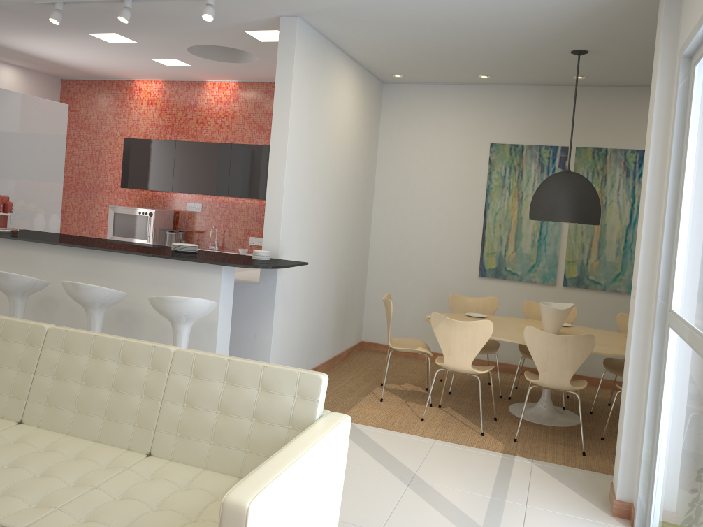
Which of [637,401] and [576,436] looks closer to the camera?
[637,401]

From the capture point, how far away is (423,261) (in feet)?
23.6

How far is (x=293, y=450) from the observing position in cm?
238

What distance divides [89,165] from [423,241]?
492 centimetres

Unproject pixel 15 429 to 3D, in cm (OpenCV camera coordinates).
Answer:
(-166, 82, 311)

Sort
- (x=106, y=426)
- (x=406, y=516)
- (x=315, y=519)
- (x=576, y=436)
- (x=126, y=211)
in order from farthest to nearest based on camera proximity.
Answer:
(x=126, y=211) → (x=576, y=436) → (x=406, y=516) → (x=106, y=426) → (x=315, y=519)

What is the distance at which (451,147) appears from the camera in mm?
7022

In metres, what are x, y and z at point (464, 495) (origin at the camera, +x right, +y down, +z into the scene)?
(0.68, 1.40, 3.84)

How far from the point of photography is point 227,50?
683cm

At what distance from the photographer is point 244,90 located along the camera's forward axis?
783cm

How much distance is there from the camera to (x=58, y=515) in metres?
2.38

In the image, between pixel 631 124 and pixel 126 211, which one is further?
pixel 126 211

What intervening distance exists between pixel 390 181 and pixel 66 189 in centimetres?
484

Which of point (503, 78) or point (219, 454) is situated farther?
point (503, 78)

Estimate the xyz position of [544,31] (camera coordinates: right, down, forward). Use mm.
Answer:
(1526, -1834, 4786)

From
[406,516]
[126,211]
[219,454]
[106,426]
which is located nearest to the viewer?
[219,454]

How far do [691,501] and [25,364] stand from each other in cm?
319

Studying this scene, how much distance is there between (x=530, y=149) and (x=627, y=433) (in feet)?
12.4

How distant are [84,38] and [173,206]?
258 cm

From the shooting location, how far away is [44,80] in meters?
8.51

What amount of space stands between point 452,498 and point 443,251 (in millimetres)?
3710

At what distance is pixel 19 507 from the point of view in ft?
7.94

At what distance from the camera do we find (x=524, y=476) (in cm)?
419
